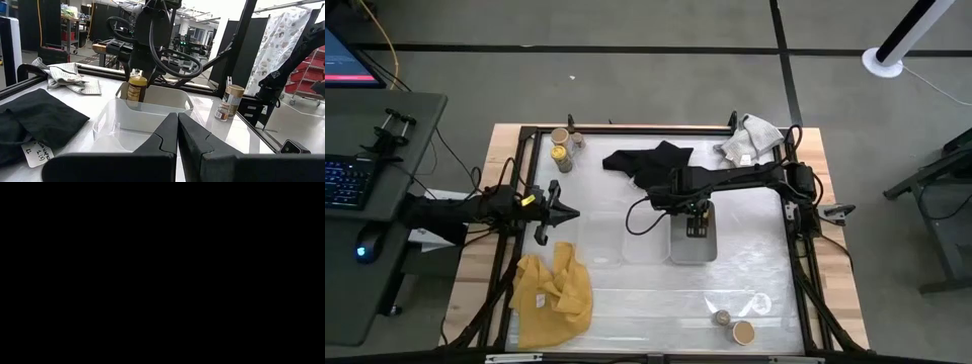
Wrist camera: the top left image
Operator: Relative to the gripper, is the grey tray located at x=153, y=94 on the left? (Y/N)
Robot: Y.
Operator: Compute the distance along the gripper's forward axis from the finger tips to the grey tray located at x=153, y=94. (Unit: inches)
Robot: About 15.2 in along the axis.
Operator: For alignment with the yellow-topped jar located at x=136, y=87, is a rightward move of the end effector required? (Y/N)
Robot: N.
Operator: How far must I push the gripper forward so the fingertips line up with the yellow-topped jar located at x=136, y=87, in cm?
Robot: Roughly 30.0 cm ahead of the tips.
